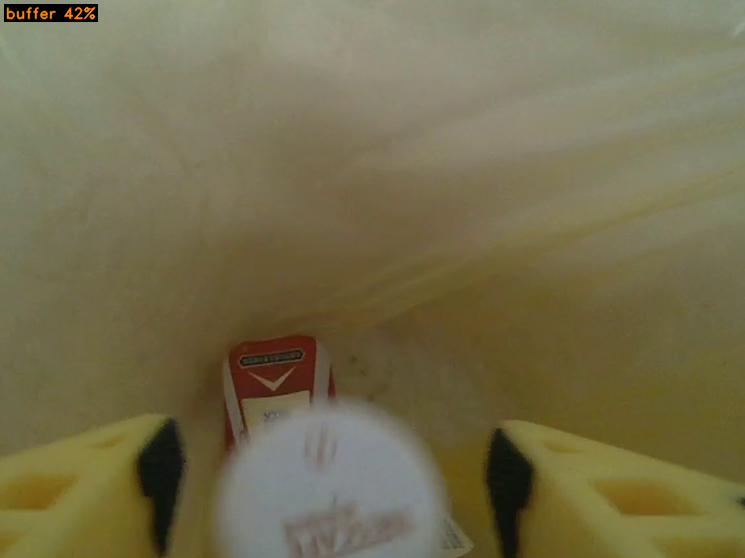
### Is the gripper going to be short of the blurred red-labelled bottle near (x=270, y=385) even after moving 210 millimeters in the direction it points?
no

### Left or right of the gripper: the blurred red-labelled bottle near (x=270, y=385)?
Left!

